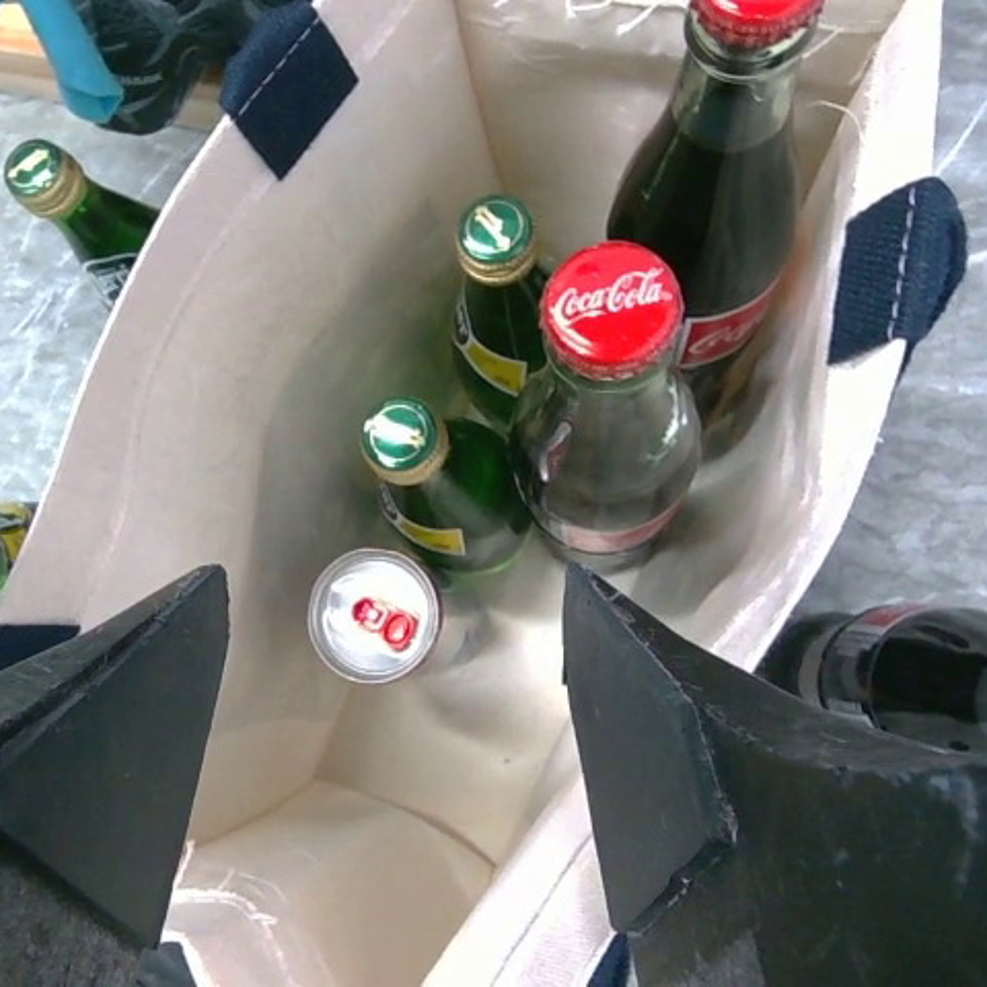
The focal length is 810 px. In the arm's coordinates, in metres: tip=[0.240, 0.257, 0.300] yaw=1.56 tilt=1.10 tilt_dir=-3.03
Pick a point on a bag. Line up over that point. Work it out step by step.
Bag: at (391, 833)
Going straight down, the gripper lands at: (537, 636)
Error right in the picture: about -0.057 m
Error up in the picture: about -0.086 m
Picture right, in the arm's axes = (cos(yaw), sin(yaw)) = (cos(1.56), sin(1.56)) = (0.011, 1.000)
Picture up, in the arm's axes = (-sin(yaw), cos(yaw)) = (-1.000, 0.011)
Move = error right * picture right + error up * picture up = -0.057 * (0.011, 1.000) + (-0.086) * (-1.000, 0.011) = (0.085, -0.058) m
Goal = tip + move = (0.240, 0.257) + (0.085, -0.058) = (0.325, 0.199) m
Distance to move = sqrt(0.085^2 + (-0.058)^2) = 0.103 m
Already lined up (within 0.02 m)? 0.103 >= 0.02, so no
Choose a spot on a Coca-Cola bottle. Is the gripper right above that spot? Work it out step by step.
Coca-Cola bottle: at (706, 196)
Going straight down, the gripper lands at: (537, 636)
Error right in the picture: about 0.070 m
Error up in the picture: about 0.115 m
Picture right, in the arm's axes = (cos(yaw), sin(yaw)) = (cos(1.56), sin(1.56)) = (0.011, 1.000)
Picture up, in the arm's axes = (-sin(yaw), cos(yaw)) = (-1.000, 0.011)
Move = error right * picture right + error up * picture up = 0.070 * (0.011, 1.000) + 0.115 * (-1.000, 0.011) = (-0.114, 0.071) m
Goal = tip + move = (0.240, 0.257) + (-0.114, 0.071) = (0.126, 0.328) m
Distance to move = sqrt((-0.114)^2 + 0.071^2) = 0.134 m
Lined up (within 0.02 m)? 0.134 >= 0.02, so no
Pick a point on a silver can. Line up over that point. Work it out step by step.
Silver can: at (383, 626)
Going straight down, the gripper lands at: (537, 636)
Error right in the picture: about -0.046 m
Error up in the picture: about 0.001 m
Picture right, in the arm's axes = (cos(yaw), sin(yaw)) = (cos(1.56), sin(1.56)) = (0.011, 1.000)
Picture up, in the arm's axes = (-sin(yaw), cos(yaw)) = (-1.000, 0.011)
Move = error right * picture right + error up * picture up = -0.046 * (0.011, 1.000) + 0.001 * (-1.000, 0.011) = (-0.002, -0.046) m
Goal = tip + move = (0.240, 0.257) + (-0.002, -0.046) = (0.238, 0.211) m
Distance to move = sqrt((-0.002)^2 + (-0.046)^2) = 0.046 m
Already lined up (within 0.02 m)? 0.046 >= 0.02, so no
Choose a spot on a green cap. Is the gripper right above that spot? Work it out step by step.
Green cap: at (406, 441)
Going straight down, the gripper lands at: (537, 636)
Error right in the picture: about -0.024 m
Error up in the picture: about 0.057 m
Picture right, in the arm's axes = (cos(yaw), sin(yaw)) = (cos(1.56), sin(1.56)) = (0.011, 1.000)
Picture up, in the arm's axes = (-sin(yaw), cos(yaw)) = (-1.000, 0.011)
Move = error right * picture right + error up * picture up = -0.024 * (0.011, 1.000) + 0.057 * (-1.000, 0.011) = (-0.057, -0.023) m
Goal = tip + move = (0.240, 0.257) + (-0.057, -0.023) = (0.183, 0.234) m
Distance to move = sqrt((-0.057)^2 + (-0.023)^2) = 0.061 m
Lined up (within 0.02 m)? 0.061 >= 0.02, so no
